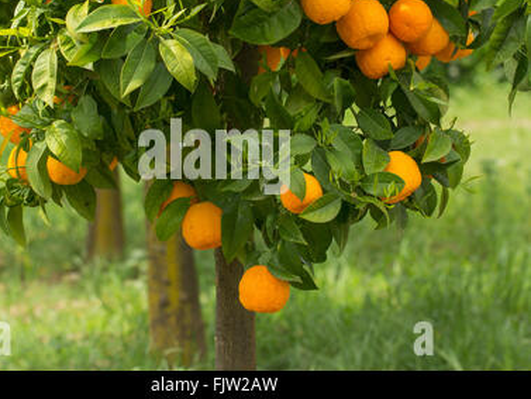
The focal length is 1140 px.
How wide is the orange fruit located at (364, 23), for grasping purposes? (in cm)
7.3 cm
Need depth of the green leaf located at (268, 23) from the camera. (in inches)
61.4 in
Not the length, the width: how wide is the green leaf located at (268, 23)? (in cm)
5.1 cm
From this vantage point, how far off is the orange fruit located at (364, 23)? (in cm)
156.3 cm
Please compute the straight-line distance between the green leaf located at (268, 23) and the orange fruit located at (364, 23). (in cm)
13.2 cm
